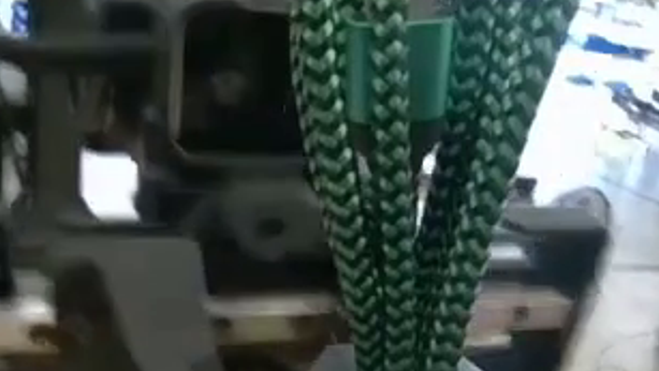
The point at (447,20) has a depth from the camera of 8 cm.
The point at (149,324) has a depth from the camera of 13 cm.
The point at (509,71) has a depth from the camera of 8 cm.
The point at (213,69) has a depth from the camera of 16 cm.
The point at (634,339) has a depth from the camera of 303 cm.
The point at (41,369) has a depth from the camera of 16 cm.
